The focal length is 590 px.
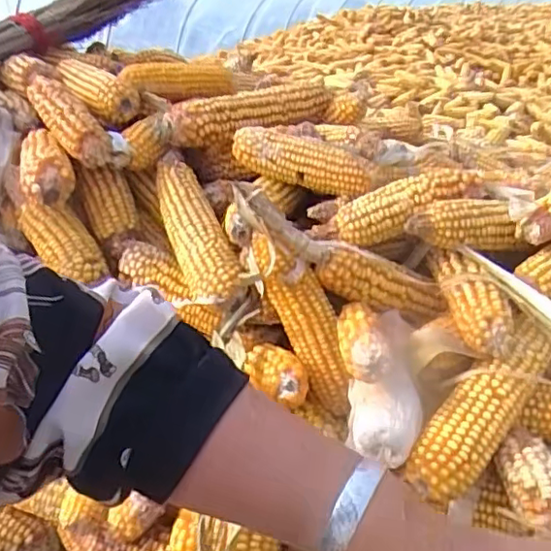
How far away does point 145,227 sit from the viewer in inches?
25.04

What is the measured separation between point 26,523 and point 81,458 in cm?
36.8

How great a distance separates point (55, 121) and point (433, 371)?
1.373 ft

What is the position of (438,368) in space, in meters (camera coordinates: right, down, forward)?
(0.128, 0.072, 0.463)

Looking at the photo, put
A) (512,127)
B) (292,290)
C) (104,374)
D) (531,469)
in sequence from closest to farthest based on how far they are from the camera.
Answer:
(104,374) → (531,469) → (292,290) → (512,127)

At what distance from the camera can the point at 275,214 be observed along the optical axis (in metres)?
0.47

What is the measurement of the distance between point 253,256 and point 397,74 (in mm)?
2411

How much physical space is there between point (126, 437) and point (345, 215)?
11.84 inches

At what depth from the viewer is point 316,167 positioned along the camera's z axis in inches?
22.04

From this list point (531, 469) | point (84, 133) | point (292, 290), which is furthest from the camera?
point (84, 133)

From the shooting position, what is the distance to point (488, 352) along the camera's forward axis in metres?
0.44

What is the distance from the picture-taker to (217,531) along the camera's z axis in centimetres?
45.8

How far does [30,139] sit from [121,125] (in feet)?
0.29

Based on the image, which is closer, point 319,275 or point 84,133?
point 319,275

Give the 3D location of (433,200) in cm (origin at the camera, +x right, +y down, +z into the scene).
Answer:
(14.1, -6.7, 51.9)

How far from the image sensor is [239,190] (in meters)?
0.46

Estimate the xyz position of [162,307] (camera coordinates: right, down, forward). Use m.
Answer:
(-0.057, 0.016, 0.306)

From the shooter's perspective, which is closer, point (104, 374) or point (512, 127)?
point (104, 374)

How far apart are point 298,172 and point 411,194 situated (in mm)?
113

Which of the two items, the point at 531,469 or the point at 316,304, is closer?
the point at 531,469

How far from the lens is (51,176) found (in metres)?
0.54

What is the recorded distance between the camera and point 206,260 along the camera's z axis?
530 millimetres

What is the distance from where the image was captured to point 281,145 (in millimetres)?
561
